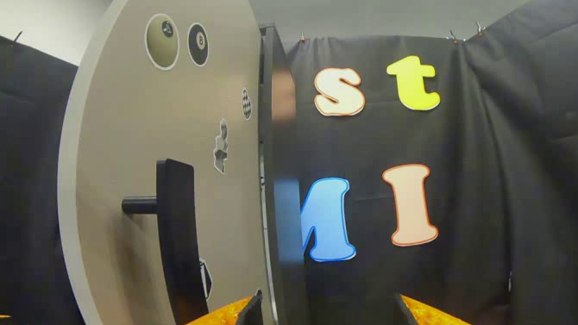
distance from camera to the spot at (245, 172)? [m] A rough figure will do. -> 0.38 metres
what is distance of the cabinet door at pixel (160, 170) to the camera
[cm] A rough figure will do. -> 15 centimetres
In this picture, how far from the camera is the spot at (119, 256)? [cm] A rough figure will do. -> 14 centimetres
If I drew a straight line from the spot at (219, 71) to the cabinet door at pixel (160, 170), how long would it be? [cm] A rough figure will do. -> 22 centimetres
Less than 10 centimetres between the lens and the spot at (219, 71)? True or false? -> false
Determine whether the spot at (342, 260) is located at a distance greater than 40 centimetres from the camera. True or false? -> true
